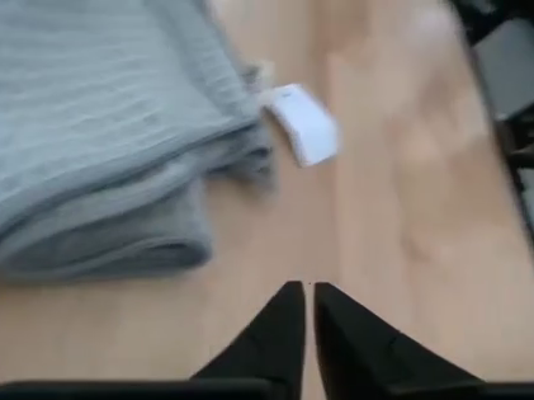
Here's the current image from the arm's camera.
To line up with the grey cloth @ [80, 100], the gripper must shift left.
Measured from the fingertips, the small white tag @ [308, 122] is 0.14 metres away.
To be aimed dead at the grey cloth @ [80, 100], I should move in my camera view up.
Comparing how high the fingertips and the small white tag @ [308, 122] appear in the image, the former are lower.
